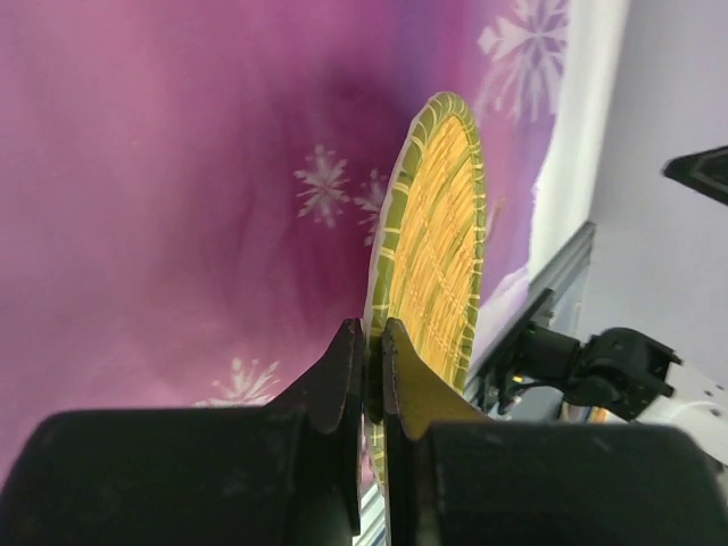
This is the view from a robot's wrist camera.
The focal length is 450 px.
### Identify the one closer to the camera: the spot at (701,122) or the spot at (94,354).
The spot at (94,354).

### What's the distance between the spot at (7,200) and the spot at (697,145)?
28.9 inches.

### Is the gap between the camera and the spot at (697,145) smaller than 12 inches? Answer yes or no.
No.

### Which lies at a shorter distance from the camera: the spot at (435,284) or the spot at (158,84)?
The spot at (158,84).

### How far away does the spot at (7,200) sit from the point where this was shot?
4.4 inches.

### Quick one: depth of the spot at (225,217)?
6.3 inches.

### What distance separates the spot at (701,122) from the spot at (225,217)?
26.2 inches.

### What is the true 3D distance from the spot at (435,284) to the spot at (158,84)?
5.8 inches.

